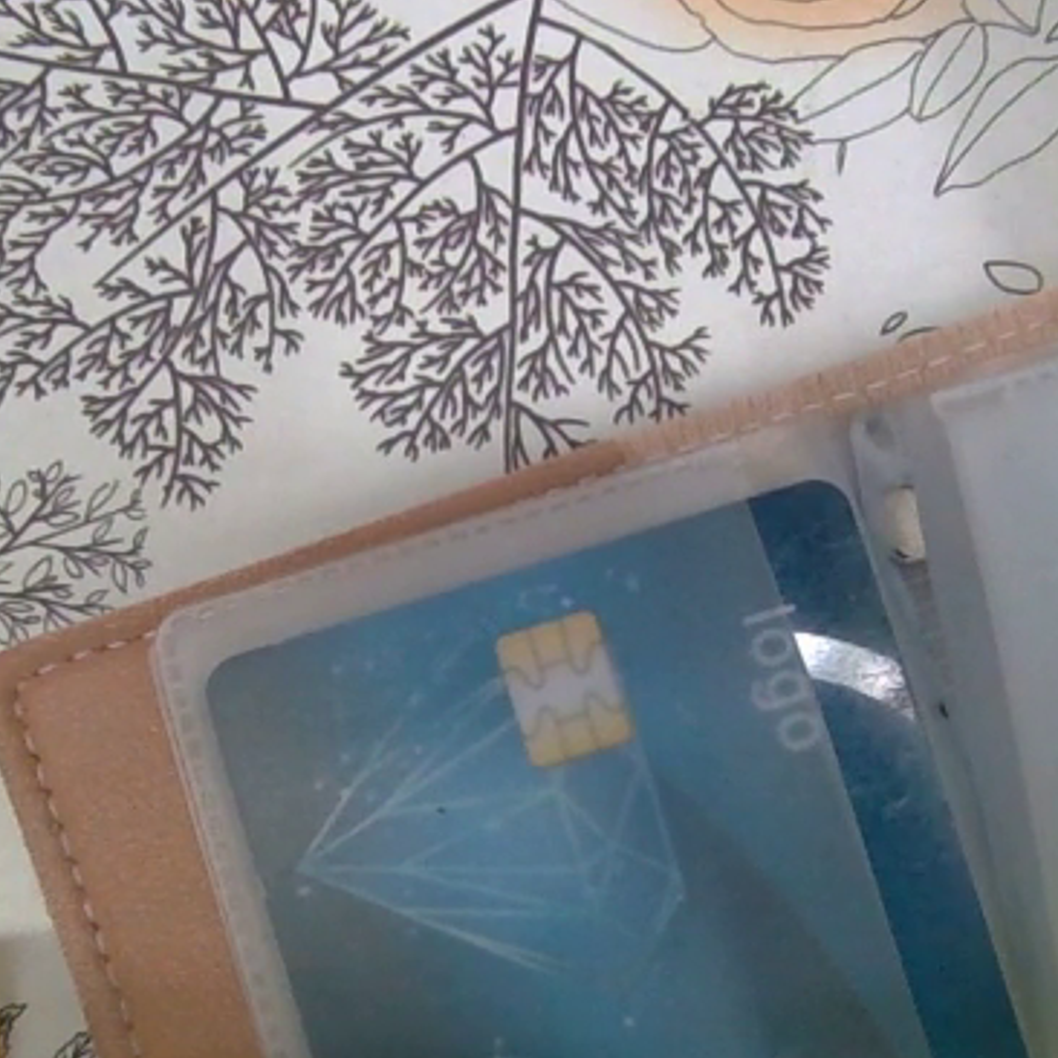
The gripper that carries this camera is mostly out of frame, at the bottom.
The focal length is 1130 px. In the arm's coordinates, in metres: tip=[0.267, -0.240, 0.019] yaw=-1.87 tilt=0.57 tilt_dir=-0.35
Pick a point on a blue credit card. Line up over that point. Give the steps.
Blue credit card: at (582, 981)
Spot straight below the gripper: (551, 1018)
Offset right in the image ≈ 0.003 m
Offset up in the image ≈ 0.004 m
Image right, in the arm's axes = (cos(yaw), sin(yaw)) = (cos(-1.87), sin(-1.87)) = (-0.295, -0.956)
Image up, in the arm's axes = (-sin(yaw), cos(yaw)) = (0.956, -0.295)
Move = offset right × image right + offset up × image up = 0.003 × (-0.295, -0.956) + 0.004 × (0.956, -0.295) = (0.003, -0.004) m
New position = tip + move = (0.267, -0.240) + (0.003, -0.004) = (0.270, -0.244) m
Length of the move = √(0.003² + (-0.004)²) = 0.005 m
Lined up before moving (within 0.02 m)? 0.005 < 0.02, so yes
